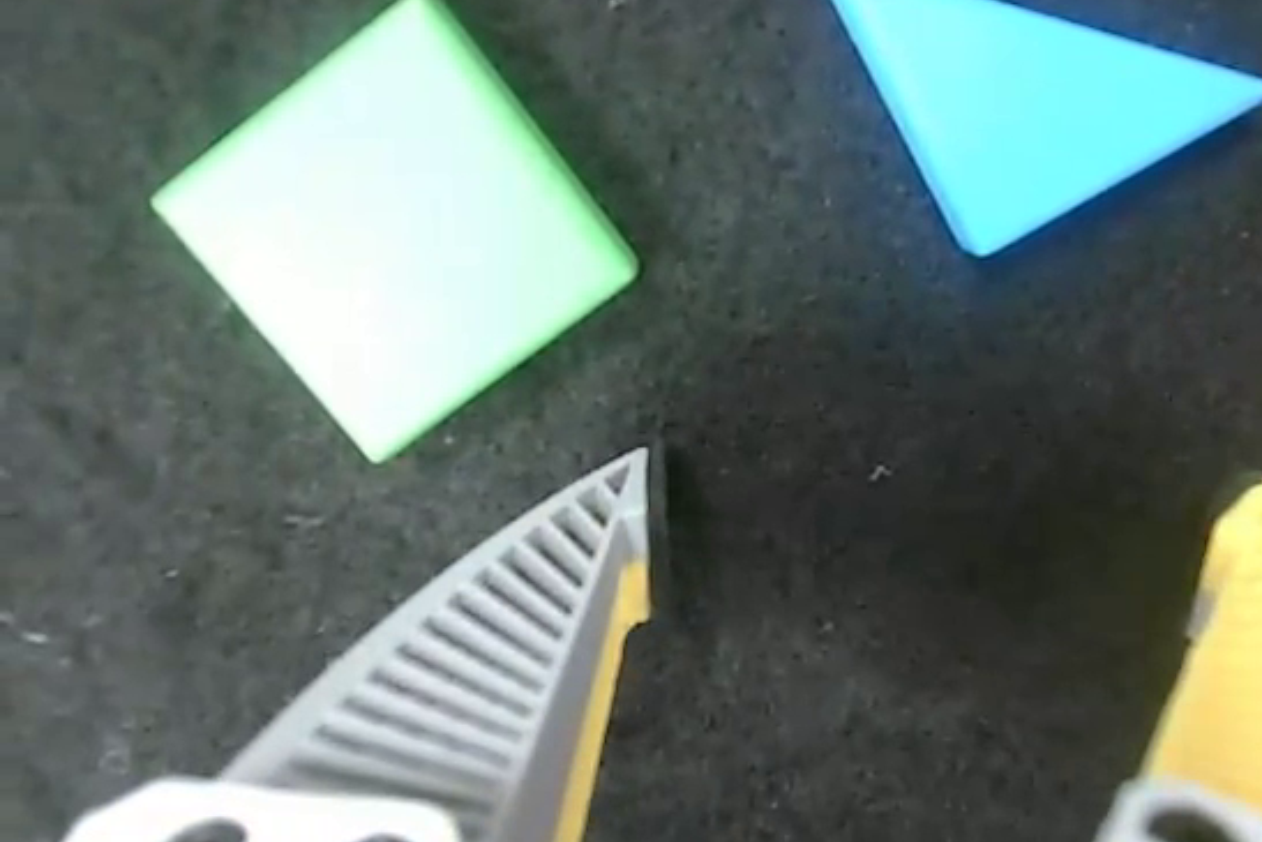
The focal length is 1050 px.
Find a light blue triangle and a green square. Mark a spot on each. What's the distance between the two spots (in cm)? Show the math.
Light blue triangle: at (1027, 95), depth ~ 10.5 cm
Green square: at (393, 222), depth ~ 10.6 cm
Offset in the image plane ~ 6.5 cm
Depth offset = 10.6 - 10.5 = 0.1 cm
Straight-line distance = sqrt(offset in the image plane**2 + depth offset**2) = sqrt(6.5**2 + 0.1**2) = 6.5 cm
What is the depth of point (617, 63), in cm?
11.2
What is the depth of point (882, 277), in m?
0.118
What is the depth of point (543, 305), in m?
0.108
